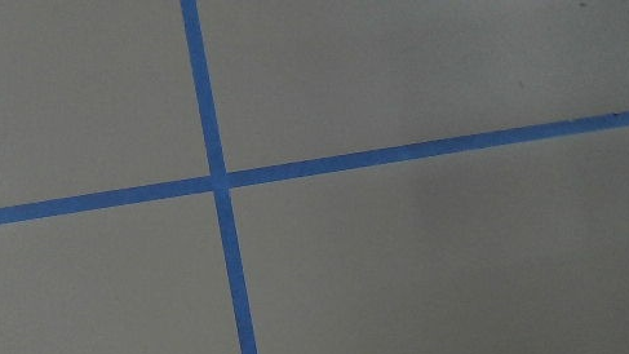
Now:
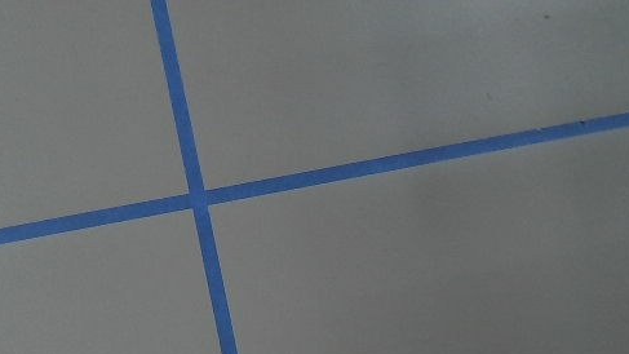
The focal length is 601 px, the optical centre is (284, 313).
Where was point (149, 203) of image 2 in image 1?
[168, 184]
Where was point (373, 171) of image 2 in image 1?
[400, 158]
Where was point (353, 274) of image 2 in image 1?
[376, 264]
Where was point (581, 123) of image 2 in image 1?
[615, 116]
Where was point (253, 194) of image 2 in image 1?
[276, 178]
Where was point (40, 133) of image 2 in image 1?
[58, 109]
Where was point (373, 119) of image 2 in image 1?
[402, 105]
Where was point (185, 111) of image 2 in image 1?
[208, 90]
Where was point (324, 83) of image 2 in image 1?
[352, 66]
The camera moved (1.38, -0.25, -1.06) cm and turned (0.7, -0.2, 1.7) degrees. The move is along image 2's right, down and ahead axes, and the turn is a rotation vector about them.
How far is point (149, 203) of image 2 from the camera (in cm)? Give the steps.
Same point in image 1: (168, 184)
Lens distortion: small
Corrected for the turn = (168, 184) rotated by (-0.7, 0.2, -1.7) degrees = (167, 195)
Shift in x = 167 - 149 = 18 px
Pixels from centre = 167 - 284 = -117 px
Depth = (focal length * move right - pixels from centre * move ahead) / shift = (601 * 1.38 - (-117) * (-1.06)) / 18 = (829.38 - 124.02) / 18 = 705.36 / 18 = 39.2 cm
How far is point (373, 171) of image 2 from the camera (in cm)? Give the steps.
Same point in image 1: (400, 158)
Lens distortion: small
Corrected for the turn = (400, 158) rotated by (-0.7, 0.2, -1.7) degrees = (397, 162)
Shift in x = 397 - 373 = 24 px
Pixels from centre = 397 - 284 = 113 px
Depth = (focal length * move right - pixels from centre * move ahead) / shift = (601 * 1.38 - 113 * (-1.06)) / 24 = (829.38 - (-119.78)) / 24 = 949.16 / 24 = 39.5 cm
